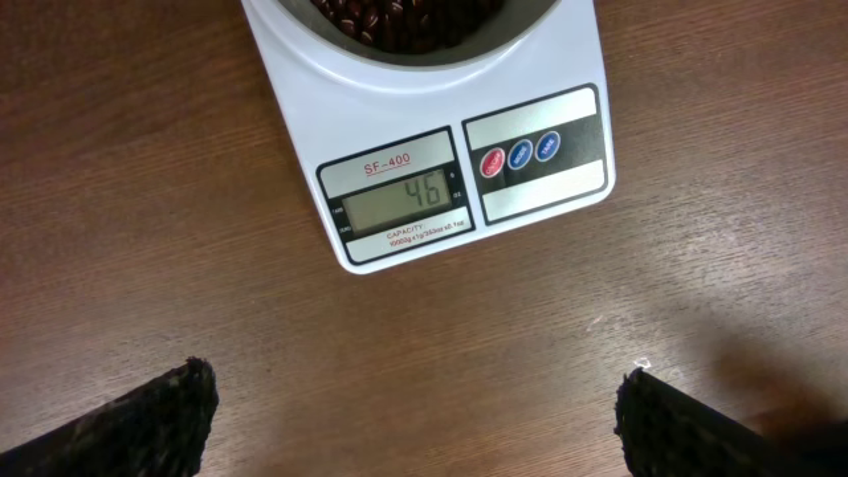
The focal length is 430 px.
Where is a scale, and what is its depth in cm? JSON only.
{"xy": [298, 113], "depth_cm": 19.9}
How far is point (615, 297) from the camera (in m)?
0.262
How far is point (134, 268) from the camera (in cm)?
23.2
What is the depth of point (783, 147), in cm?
24.7
